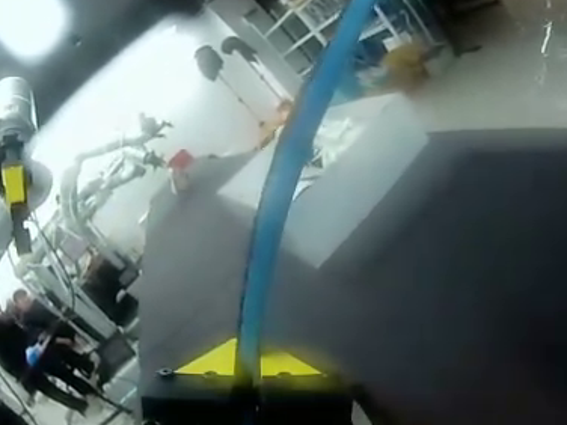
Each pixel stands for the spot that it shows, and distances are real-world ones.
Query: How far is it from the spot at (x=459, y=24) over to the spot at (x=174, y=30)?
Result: 4.17 metres
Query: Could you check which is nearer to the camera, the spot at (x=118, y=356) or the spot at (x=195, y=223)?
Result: The spot at (x=195, y=223)
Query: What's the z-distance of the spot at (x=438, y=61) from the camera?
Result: 2.75 metres
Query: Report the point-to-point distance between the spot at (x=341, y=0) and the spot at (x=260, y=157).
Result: 3.20 metres
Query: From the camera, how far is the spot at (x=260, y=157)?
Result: 0.75 metres
